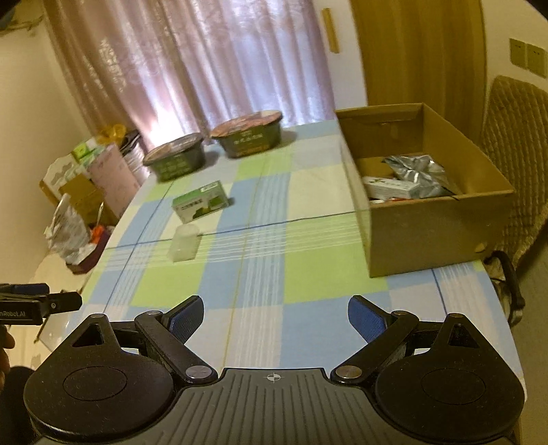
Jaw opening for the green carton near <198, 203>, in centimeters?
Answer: Around 6.0 centimeters.
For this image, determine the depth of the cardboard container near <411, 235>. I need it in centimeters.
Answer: Around 28.0 centimeters.
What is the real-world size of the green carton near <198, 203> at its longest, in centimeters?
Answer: Around 11.8 centimeters.
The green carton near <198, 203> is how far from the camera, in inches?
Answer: Around 20.9 inches.
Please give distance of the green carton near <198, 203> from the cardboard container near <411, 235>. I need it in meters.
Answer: Around 0.421 meters.
